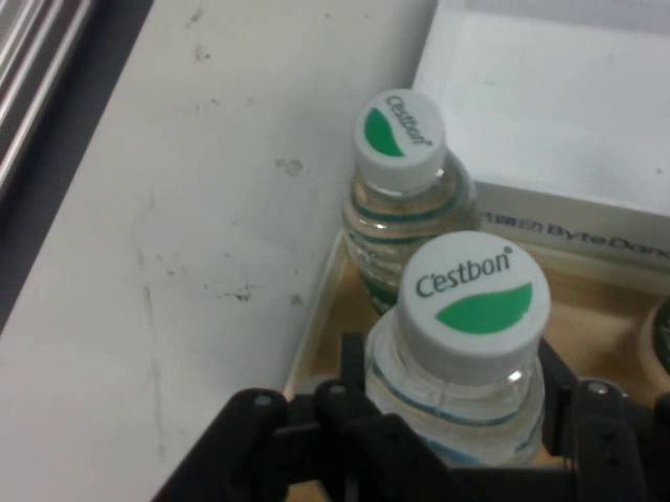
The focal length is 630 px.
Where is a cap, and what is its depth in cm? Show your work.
Location: (489, 309)
Endpoints: (458, 383), (487, 235)
Apparent span = √((487 − 458)² + (383 − 235)²) = 151 px
Physical span ≈ 3.5 cm
Distance = focal length × physical span / apparent span = 630 × 3.5 / 151 = 14.6 cm
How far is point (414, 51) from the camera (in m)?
0.449
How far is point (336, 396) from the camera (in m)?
0.132
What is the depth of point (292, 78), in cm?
45.7
